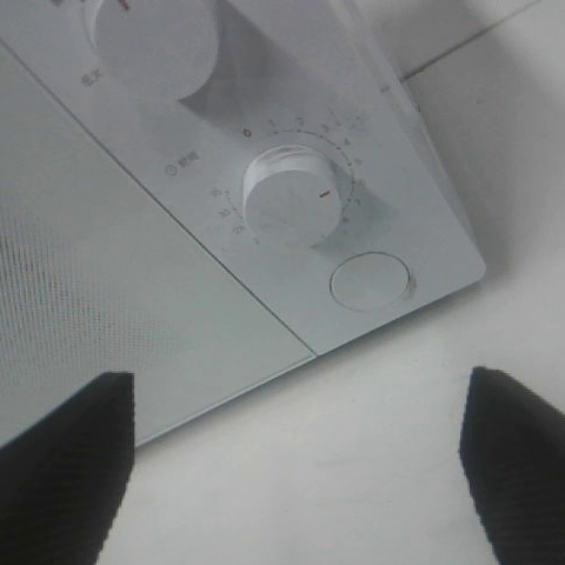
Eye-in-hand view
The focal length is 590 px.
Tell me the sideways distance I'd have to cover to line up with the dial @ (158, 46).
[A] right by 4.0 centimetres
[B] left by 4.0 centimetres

B

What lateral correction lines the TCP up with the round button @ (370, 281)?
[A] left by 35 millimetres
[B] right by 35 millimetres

B

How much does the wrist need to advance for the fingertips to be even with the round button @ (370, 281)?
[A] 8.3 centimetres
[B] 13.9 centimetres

B

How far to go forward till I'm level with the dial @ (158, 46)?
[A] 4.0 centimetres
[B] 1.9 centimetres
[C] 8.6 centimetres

C

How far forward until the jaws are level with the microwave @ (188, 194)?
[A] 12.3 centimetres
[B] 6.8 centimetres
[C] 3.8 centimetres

A

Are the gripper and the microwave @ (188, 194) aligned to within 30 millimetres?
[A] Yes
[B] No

B

